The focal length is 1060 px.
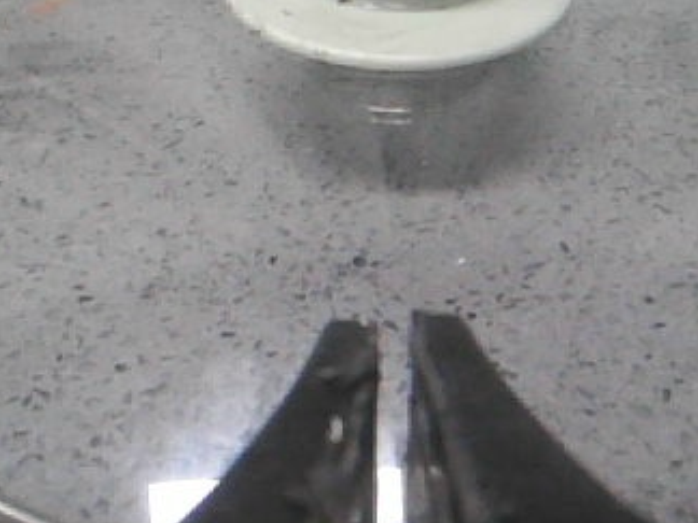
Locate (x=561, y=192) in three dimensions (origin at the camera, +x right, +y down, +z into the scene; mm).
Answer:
(43, -14, 212)

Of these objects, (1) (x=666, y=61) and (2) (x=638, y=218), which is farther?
(1) (x=666, y=61)

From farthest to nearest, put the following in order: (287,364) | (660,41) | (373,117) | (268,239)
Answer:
(660,41) → (373,117) → (268,239) → (287,364)

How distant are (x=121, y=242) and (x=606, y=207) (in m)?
0.09

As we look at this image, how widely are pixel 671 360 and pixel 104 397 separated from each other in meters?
0.09

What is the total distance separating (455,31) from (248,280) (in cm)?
5.8

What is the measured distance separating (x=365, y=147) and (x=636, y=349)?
0.07 meters

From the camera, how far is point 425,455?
9.8 centimetres

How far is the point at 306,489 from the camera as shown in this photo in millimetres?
79

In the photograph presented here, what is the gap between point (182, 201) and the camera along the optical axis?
0.689ft

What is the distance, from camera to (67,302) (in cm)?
18.9

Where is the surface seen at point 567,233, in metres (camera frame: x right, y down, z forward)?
(0.042, -0.005, 0.202)

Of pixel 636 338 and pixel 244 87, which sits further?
pixel 244 87

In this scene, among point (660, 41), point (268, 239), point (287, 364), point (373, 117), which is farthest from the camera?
point (660, 41)

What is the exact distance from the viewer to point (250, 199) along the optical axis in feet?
0.69

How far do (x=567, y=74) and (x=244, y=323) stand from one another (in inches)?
4.22

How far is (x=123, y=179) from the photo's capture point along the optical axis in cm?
21.5

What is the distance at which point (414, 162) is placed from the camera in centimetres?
21.9

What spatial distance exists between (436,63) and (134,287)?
66 mm

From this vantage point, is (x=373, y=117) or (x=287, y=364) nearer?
(x=287, y=364)

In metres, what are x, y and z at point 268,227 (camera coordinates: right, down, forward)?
(-0.015, -0.007, 0.204)

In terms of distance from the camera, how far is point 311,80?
0.24 meters

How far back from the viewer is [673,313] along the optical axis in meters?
0.19
